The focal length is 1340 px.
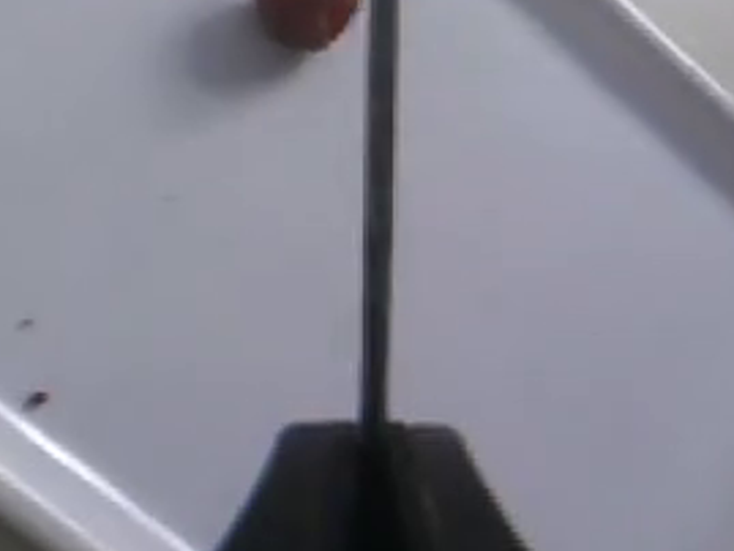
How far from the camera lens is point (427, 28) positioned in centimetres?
33.4

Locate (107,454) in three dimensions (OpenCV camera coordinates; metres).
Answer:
(-0.053, 0.036, 0.280)

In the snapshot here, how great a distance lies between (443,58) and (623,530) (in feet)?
0.406

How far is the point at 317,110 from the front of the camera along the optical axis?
1.034ft

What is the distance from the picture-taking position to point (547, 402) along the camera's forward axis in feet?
1.079

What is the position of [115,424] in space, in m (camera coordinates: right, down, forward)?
(-0.052, 0.031, 0.282)

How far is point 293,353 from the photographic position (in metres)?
0.302

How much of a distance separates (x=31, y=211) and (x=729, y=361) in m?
0.186

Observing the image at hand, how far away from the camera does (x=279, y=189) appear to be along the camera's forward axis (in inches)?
12.10

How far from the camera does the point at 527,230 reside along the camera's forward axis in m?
0.335

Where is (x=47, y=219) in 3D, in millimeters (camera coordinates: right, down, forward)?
(-67, -12, 283)

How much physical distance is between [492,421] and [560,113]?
0.083 m

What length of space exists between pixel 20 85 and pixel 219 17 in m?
0.050

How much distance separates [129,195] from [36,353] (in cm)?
4.0

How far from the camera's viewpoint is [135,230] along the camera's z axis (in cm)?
29.0

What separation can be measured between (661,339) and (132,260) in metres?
0.141

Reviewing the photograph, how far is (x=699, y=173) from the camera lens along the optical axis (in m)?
0.365

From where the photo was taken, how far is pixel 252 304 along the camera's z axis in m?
0.300
